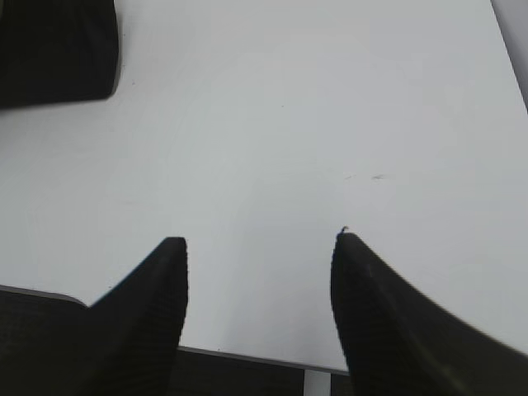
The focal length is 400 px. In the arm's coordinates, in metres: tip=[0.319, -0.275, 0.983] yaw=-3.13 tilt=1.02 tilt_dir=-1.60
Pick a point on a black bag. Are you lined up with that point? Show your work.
Black bag: at (59, 44)
Where the gripper would land if lowered vertically: (240, 379)
Offset right in the picture ≈ -0.172 m
Offset up in the picture ≈ 0.272 m
Picture right, in the arm's axes = (cos(yaw), sin(yaw)) = (cos(-3.13), sin(-3.13)) = (-1.000, -0.012)
Picture up, in the arm's axes = (-sin(yaw), cos(yaw)) = (0.012, -1.000)
Move = offset right × picture right + offset up × picture up = -0.172 × (-1.000, -0.012) + 0.272 × (0.012, -1.000) = (0.175, -0.270) m
Target = tip + move = (0.319, -0.275) + (0.175, -0.270) = (0.494, -0.545) m
Distance to move = √(0.175² + (-0.270)²) = 0.322 m
Lined up (within 0.02 m)? 0.322 ≥ 0.02, so no
